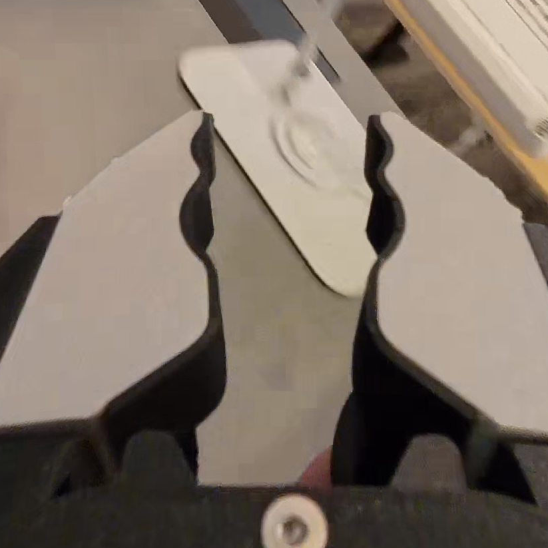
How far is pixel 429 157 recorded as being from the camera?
0.104 meters

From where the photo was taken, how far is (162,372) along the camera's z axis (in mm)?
71

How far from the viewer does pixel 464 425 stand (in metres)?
0.068

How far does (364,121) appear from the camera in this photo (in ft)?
1.681

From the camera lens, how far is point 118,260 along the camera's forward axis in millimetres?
85
